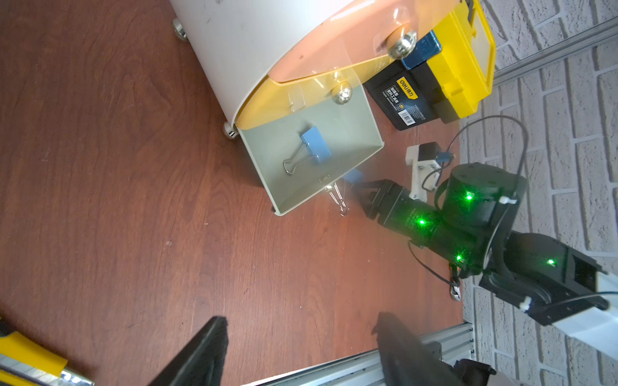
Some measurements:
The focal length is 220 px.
which of the point at <464, 51> and the point at <235, 104> does the camera see from farther away
Tell me briefly.
The point at <464, 51> is deeper.

What's the camera depth reading for the point at <269, 81>? Tell me briefly.
Close to 5.8 in.

Give me the difference in range between the point at <192, 330> and the point at <356, 33>, the first being farther. Tell me briefly.
Something like 4.8 in.

How much distance separates the camera from the point at <353, 25>? Tell me briefly.
Somewhere near 5.0 in.

